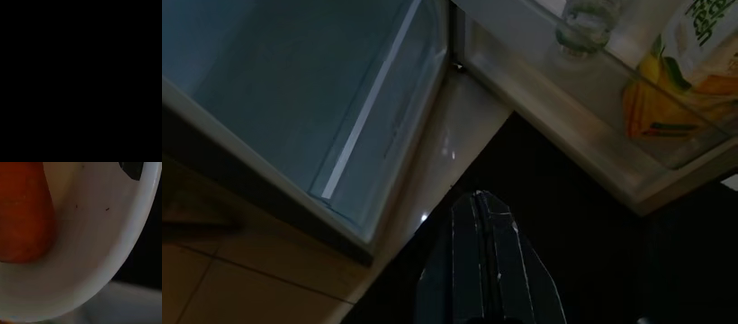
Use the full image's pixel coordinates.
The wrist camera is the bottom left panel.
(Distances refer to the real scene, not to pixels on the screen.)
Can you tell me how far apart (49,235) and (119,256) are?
0.039 metres

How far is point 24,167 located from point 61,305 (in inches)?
2.03

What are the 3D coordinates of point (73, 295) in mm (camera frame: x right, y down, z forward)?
(-2, 16, 97)

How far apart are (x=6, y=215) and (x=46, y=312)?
37 millimetres

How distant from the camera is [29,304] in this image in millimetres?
110

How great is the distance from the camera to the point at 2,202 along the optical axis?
4.31 inches

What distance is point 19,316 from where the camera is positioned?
0.108 meters

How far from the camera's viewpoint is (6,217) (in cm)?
11.0

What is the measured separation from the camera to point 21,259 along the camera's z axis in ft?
0.390

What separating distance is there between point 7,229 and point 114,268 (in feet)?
0.144

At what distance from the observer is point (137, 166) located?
0.250 feet

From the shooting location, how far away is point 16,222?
4.36 inches

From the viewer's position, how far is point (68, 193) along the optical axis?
0.435 feet

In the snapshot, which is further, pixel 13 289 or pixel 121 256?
pixel 13 289

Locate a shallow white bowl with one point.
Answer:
(31, 283)

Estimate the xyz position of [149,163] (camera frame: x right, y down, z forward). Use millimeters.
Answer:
(17, -20, 71)
